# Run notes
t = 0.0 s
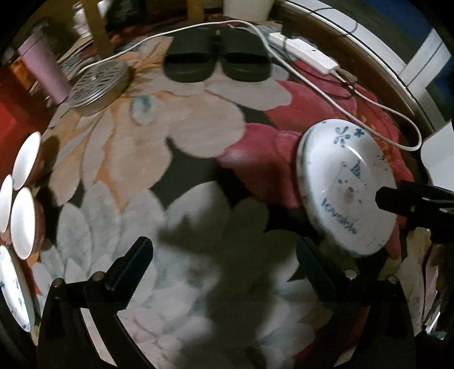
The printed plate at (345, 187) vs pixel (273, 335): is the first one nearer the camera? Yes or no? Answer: No
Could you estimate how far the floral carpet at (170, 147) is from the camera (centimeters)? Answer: Depth: 21.2 centimeters.
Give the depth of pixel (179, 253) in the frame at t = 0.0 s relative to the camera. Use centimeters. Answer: I'd say 17.7 centimeters.
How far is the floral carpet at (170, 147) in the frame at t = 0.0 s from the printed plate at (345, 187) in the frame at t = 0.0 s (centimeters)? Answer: Looks like 23.8 centimeters.
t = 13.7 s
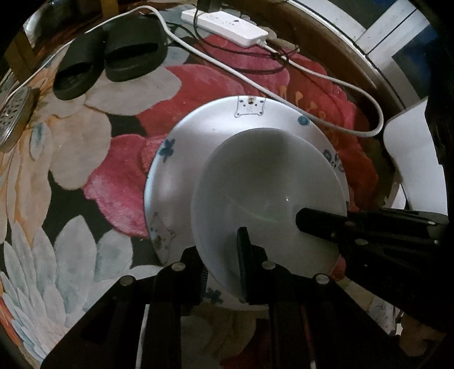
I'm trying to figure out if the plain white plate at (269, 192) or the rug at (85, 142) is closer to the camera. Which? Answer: The plain white plate is the nearer one.
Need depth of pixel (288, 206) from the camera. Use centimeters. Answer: Its depth is about 13.2 centimeters.
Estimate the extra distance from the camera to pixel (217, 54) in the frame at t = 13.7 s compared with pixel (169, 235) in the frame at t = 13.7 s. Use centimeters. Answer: by 10.6 centimeters
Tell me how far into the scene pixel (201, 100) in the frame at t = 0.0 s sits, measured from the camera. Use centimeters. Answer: Maybe 23.9 centimeters.
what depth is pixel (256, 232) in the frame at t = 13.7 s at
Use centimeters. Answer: Estimated at 12.9 centimeters.
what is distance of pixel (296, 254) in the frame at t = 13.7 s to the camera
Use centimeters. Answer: That's 11.7 centimeters.
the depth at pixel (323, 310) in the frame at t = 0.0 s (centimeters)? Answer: It's about 15.9 centimeters away.
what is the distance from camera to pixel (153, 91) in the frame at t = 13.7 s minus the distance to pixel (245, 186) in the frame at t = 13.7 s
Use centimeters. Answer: Roughly 6.4 centimeters farther from the camera.
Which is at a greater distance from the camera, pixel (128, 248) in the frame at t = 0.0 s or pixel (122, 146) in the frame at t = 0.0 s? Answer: Pixel (122, 146) in the frame at t = 0.0 s is further.
